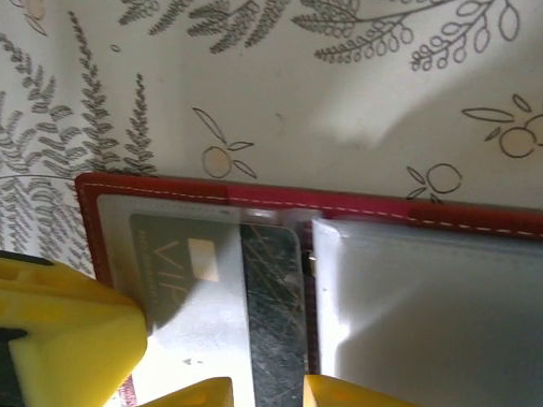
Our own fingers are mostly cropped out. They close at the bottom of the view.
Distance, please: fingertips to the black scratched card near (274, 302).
0.9 in
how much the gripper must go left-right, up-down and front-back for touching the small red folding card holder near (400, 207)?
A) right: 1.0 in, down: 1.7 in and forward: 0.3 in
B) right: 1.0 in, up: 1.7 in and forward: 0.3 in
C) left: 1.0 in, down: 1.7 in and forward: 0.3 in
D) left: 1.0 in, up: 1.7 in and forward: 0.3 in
B)
